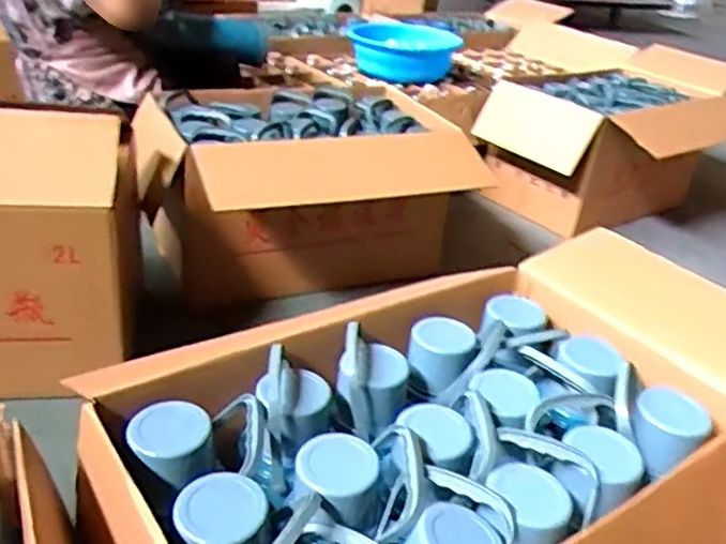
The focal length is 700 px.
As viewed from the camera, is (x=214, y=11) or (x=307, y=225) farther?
(x=214, y=11)

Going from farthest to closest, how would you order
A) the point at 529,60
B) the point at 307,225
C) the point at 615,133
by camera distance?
1. the point at 529,60
2. the point at 615,133
3. the point at 307,225

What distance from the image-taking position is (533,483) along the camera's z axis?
738mm

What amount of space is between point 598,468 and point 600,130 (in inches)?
54.65

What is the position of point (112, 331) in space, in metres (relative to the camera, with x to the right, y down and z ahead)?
(-0.481, 0.114, 1.346)

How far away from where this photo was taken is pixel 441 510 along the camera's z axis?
0.68 meters

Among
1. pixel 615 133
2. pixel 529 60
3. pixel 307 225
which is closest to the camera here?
pixel 307 225

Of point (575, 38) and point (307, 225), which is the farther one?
point (575, 38)

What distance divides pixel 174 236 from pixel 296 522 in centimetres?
111.3

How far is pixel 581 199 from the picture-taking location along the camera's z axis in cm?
205.2

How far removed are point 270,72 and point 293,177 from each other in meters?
0.77

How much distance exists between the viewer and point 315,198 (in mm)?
1543

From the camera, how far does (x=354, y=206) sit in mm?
1634

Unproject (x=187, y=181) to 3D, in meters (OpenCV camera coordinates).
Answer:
(-0.354, -0.183, 1.418)

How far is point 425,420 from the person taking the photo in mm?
850

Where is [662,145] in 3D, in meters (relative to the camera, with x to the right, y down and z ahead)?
(0.832, -0.353, 1.946)

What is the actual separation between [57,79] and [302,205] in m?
0.69

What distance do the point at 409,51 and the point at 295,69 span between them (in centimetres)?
40.1

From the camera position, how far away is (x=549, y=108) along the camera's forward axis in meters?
2.02

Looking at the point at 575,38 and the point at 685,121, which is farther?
the point at 575,38

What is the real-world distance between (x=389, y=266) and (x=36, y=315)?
87.4 cm

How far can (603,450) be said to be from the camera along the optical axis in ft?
2.64

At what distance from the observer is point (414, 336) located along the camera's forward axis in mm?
967
